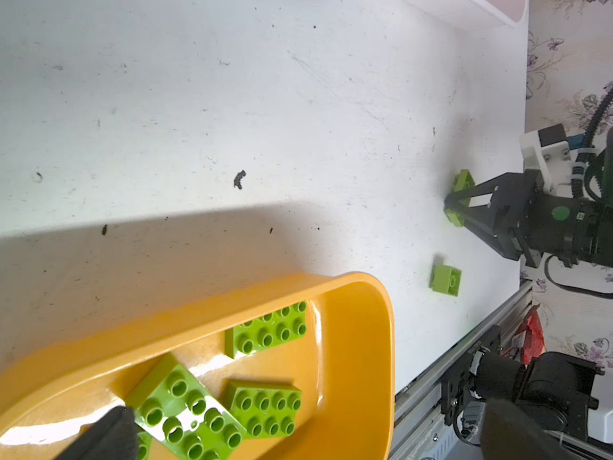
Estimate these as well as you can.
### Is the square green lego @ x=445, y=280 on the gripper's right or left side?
right

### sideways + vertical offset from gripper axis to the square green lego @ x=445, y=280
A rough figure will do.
right: 16 cm, then down: 16 cm

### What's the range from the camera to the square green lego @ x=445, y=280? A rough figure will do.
about 42 cm

